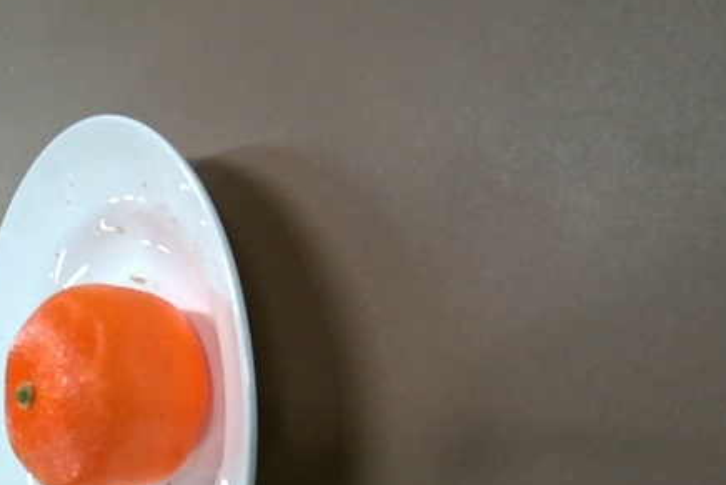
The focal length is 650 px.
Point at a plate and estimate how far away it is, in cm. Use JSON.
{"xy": [109, 209], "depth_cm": 27.1}
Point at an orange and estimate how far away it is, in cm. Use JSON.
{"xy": [105, 380], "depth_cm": 19.8}
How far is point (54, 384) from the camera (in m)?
0.20
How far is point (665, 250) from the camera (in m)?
0.13
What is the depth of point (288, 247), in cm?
21.6
